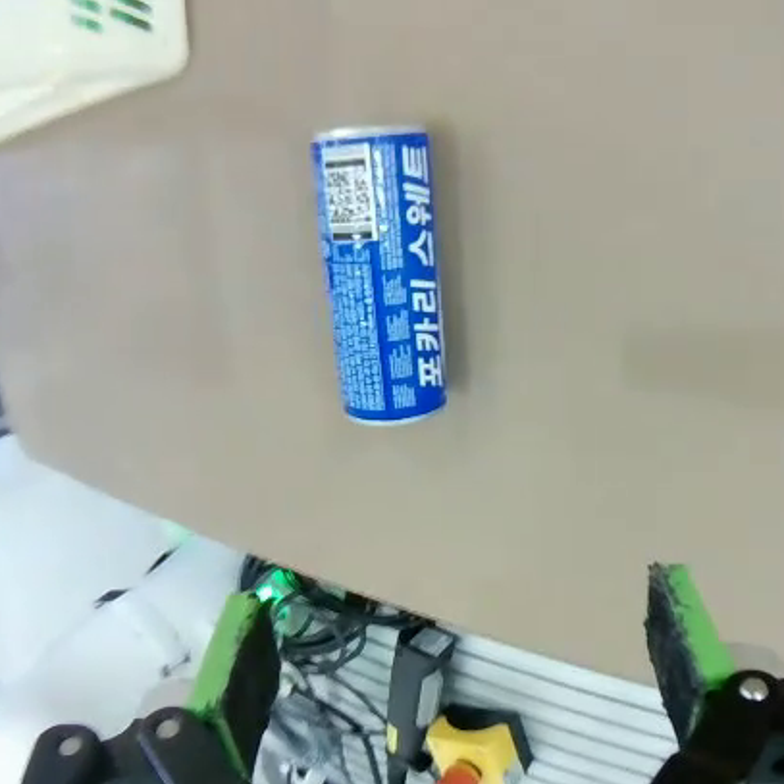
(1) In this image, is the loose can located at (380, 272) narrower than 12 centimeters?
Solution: Yes
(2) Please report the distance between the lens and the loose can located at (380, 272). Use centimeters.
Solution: Close to 30.4 centimeters.
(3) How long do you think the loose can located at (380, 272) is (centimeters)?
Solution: Looks like 13.8 centimeters.
